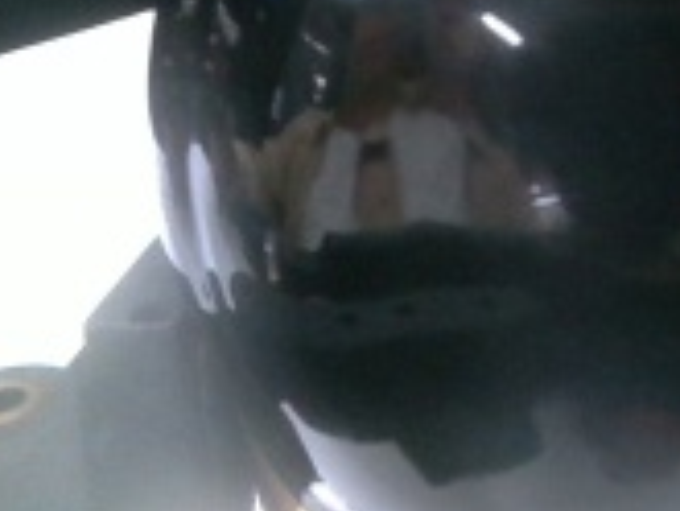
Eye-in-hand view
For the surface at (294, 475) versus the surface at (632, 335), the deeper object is the surface at (294, 475).
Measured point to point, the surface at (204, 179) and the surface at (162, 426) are 1 inch apart.
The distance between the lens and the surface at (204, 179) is 3 inches.
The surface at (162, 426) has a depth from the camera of 3 inches.
